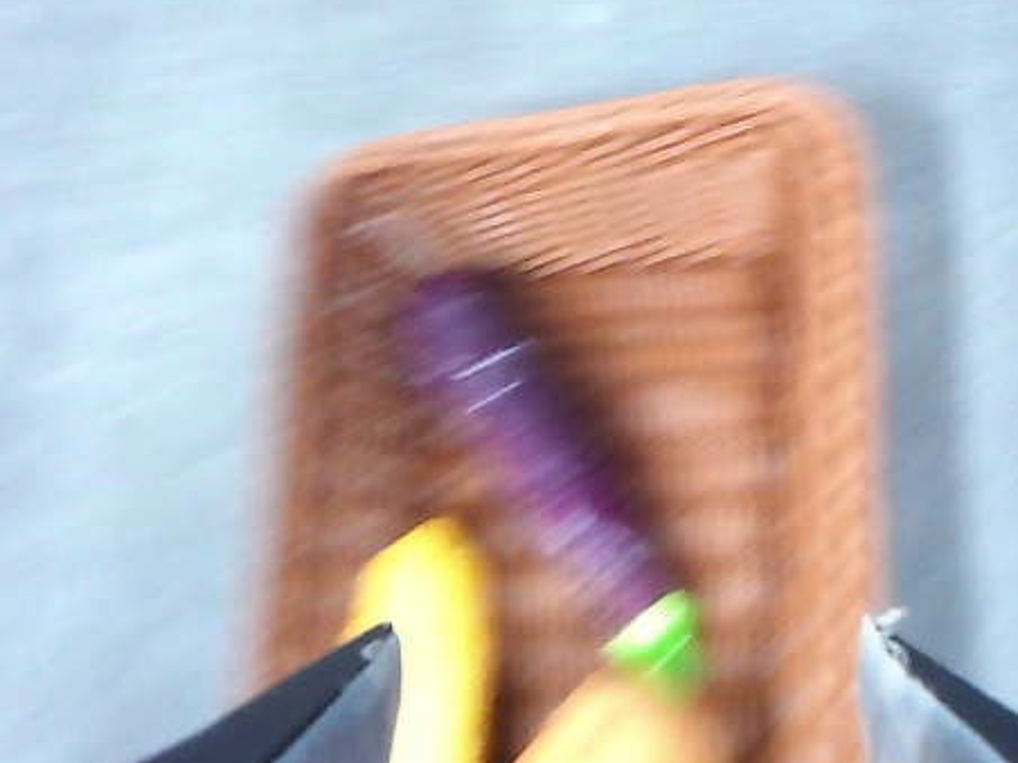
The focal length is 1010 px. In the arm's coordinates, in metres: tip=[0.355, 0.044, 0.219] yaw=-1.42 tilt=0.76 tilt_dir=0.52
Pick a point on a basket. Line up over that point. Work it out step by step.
Basket: pixel (586, 365)
Spot straight below the gripper: (828, 724)
Offset right in the image ~ -0.085 m
Offset up in the image ~ 0.128 m
Image right, in the arm's axes = (cos(yaw), sin(yaw)) = (cos(-1.42), sin(-1.42)) = (0.150, -0.989)
Image up, in the arm's axes = (-sin(yaw), cos(yaw)) = (0.989, 0.150)
Move = offset right * image right + offset up * image up = -0.085 * (0.150, -0.989) + 0.128 * (0.989, 0.150) = (0.114, 0.103) m
Target = tip + move = (0.355, 0.044) + (0.114, 0.103) = (0.469, 0.147) m
Length of the move = sqrt(0.114**2 + 0.103**2) = 0.154 m
Lined up already (within 0.02 m)? 0.154 >= 0.02, so no
